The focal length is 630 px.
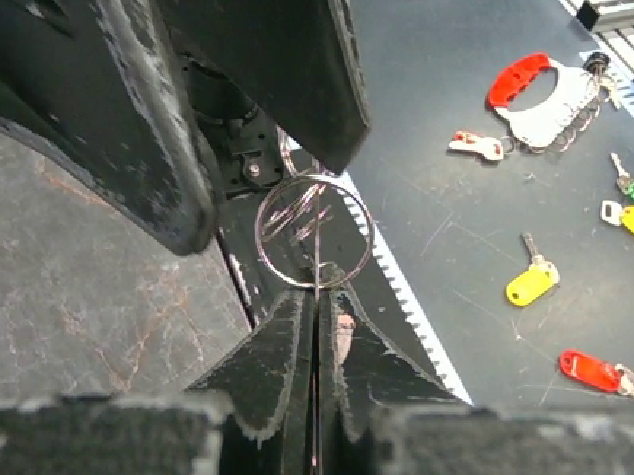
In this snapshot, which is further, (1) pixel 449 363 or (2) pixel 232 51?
(1) pixel 449 363

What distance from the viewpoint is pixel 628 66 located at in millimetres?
711

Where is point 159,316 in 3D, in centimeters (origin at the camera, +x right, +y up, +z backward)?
(-11.6, -5.8, -47.1)

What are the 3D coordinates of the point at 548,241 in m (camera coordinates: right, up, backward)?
(0.206, -0.003, -0.559)

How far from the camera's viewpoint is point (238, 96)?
543 mm

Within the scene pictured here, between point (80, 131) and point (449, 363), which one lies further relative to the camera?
point (449, 363)

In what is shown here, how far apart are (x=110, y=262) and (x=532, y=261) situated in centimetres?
34.9

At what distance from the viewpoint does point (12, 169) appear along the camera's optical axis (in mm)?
519

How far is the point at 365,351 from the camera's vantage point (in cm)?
9.8

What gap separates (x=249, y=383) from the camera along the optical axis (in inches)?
3.38

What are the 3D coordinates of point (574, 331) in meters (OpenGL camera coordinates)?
(0.210, -0.076, -0.514)

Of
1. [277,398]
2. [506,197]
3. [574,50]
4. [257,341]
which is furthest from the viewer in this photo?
[574,50]

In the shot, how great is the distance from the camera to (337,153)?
0.131m

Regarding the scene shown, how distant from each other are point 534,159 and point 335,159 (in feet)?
1.718

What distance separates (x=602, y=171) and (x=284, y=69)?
1.854ft

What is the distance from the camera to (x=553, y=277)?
1.750ft

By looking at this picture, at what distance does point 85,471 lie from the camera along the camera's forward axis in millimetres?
33

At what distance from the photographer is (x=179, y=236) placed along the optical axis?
0.096 metres

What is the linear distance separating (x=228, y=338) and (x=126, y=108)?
396 millimetres

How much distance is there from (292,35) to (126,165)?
0.049 metres

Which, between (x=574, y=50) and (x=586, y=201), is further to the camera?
(x=574, y=50)

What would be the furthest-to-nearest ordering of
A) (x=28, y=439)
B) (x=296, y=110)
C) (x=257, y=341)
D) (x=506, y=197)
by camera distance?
1. (x=506, y=197)
2. (x=296, y=110)
3. (x=257, y=341)
4. (x=28, y=439)

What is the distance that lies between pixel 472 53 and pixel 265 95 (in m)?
0.601
